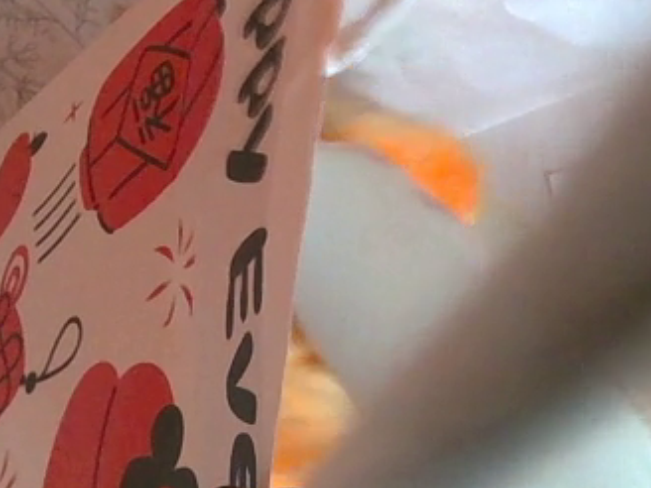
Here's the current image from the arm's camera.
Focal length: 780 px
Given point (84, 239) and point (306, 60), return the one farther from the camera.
point (84, 239)

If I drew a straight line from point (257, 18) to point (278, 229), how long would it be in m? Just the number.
0.043

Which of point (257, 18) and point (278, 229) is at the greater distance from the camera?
point (257, 18)

